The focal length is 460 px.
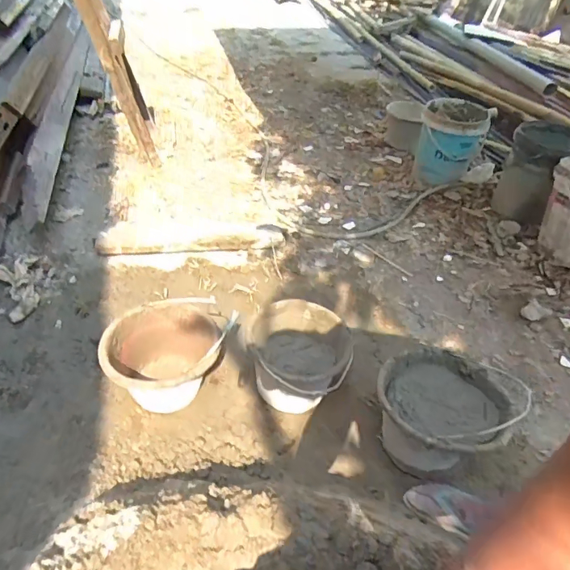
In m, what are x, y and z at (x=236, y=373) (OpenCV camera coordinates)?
(-0.144, 0.260, 1.344)

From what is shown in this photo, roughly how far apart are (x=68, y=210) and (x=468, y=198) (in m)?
1.938

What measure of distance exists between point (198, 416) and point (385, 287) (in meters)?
0.877

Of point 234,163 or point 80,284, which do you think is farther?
point 234,163

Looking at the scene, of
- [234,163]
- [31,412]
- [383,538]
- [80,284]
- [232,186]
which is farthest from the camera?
[234,163]

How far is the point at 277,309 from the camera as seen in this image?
1.304 m

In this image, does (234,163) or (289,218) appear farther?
(234,163)

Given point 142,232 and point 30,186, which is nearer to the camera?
point 30,186

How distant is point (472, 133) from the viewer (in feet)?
7.003

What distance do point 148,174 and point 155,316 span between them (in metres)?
1.301

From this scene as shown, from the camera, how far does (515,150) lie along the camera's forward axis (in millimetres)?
1874

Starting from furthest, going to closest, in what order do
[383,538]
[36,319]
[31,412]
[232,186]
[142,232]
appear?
1. [232,186]
2. [142,232]
3. [36,319]
4. [31,412]
5. [383,538]

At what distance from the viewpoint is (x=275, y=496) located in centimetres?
81.3

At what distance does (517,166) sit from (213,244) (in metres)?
1.327

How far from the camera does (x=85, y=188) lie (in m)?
2.333

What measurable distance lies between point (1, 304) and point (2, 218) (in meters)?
0.459

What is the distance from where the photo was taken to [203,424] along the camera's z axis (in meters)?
1.224

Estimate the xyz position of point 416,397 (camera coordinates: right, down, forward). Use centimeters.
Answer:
(32.0, 27.5, 111.4)

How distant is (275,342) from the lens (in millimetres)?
1334

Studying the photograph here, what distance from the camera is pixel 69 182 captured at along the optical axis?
7.607 feet

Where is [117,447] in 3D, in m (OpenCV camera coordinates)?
(-0.429, 0.416, 1.169)

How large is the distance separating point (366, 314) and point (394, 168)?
4.215ft

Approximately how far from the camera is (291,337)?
4.380 feet
